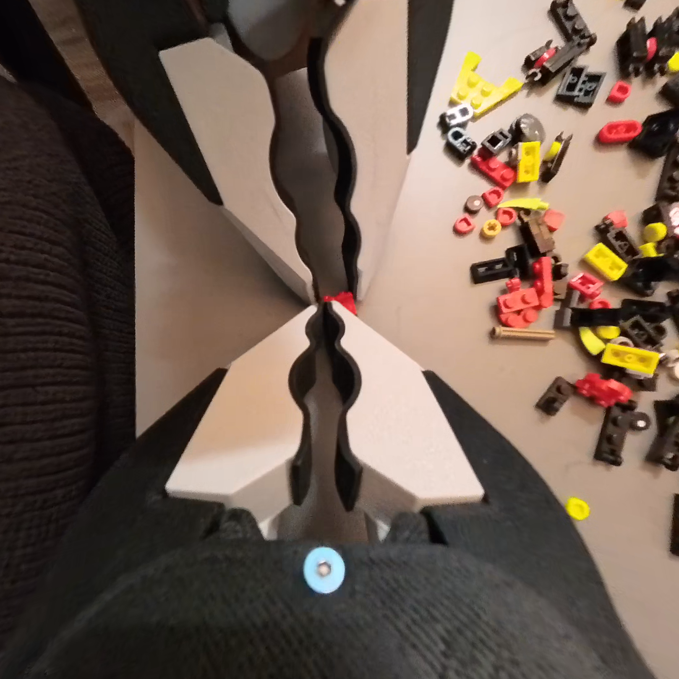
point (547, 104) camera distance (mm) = 165
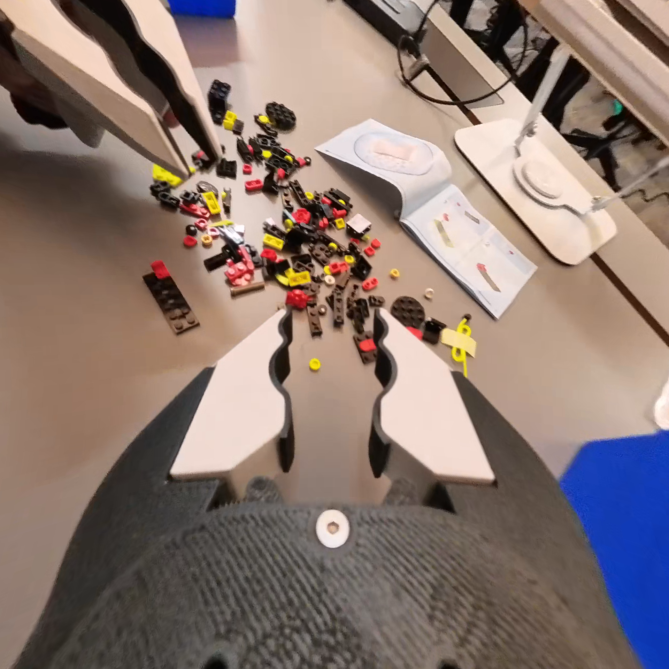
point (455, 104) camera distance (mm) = 373
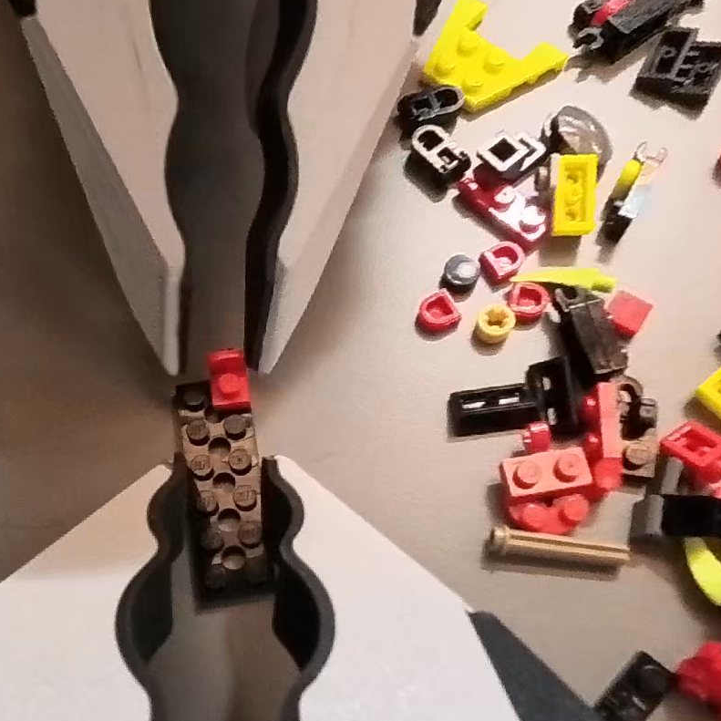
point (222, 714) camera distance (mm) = 129
